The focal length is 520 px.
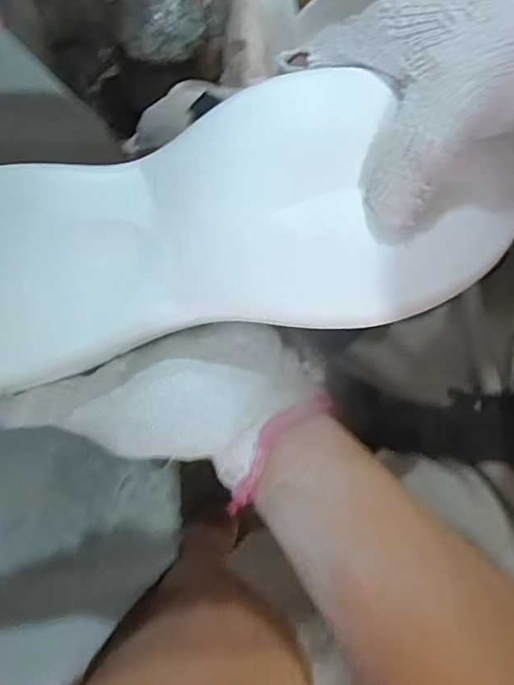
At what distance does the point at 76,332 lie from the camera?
0.743ft

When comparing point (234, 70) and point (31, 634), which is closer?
point (31, 634)

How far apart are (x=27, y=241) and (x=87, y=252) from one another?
26 mm

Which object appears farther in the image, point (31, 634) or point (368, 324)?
point (31, 634)

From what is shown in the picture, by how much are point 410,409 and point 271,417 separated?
0.157 m

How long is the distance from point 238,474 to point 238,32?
1.886 feet

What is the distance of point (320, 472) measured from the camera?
253mm

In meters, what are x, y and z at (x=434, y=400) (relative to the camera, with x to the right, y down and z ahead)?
(0.116, 0.037, 0.354)

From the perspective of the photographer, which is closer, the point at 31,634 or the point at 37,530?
the point at 31,634

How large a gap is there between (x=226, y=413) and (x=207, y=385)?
15mm

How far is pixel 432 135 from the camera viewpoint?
0.700 feet

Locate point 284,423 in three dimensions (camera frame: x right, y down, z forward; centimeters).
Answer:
(1.3, 3.8, 25.2)

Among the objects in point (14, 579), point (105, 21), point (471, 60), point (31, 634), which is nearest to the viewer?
point (471, 60)

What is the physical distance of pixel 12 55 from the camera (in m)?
0.354

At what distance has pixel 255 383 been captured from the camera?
0.250m

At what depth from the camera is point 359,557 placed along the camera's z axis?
240mm

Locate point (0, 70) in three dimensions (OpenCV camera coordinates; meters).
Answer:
(-0.196, -0.208, 0.366)

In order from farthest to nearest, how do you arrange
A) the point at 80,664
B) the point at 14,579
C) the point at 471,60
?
the point at 14,579, the point at 80,664, the point at 471,60

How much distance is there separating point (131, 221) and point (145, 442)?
0.102 meters

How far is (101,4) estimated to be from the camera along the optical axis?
1043 millimetres

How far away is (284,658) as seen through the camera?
0.286m

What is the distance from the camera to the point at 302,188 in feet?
0.767

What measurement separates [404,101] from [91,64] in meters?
0.995
